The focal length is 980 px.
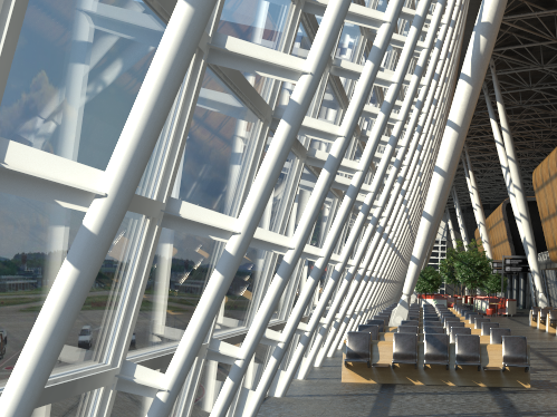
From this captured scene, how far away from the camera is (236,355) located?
30.1ft

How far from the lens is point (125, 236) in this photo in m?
6.20

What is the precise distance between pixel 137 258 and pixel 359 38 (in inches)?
340

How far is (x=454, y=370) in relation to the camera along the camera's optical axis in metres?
16.6

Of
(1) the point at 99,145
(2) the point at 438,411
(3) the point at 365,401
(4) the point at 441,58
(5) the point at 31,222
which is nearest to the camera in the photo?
(5) the point at 31,222

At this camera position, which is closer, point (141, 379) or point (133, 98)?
point (133, 98)

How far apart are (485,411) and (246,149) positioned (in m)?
6.08

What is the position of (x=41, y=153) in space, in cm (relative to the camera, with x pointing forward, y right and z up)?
(389, -89, 20)

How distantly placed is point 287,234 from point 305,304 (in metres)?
1.24

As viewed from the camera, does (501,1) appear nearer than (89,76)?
No

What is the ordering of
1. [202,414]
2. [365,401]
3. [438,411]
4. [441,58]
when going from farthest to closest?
[441,58] → [365,401] → [438,411] → [202,414]

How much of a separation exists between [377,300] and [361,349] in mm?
19123

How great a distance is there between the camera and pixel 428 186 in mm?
38484

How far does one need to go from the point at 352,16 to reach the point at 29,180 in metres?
5.85

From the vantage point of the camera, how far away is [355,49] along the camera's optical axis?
14.3m

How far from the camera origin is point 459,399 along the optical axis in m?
14.4

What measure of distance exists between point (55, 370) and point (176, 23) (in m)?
2.54

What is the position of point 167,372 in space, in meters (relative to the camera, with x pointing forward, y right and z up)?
(6.46, -0.72, -1.08)

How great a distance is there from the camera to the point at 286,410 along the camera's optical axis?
42.3 ft

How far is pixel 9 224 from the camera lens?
4535 mm

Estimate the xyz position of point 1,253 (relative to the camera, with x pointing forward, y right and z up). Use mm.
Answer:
(4529, -1220, -209)

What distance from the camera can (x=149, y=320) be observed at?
724 centimetres

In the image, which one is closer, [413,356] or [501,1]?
[413,356]
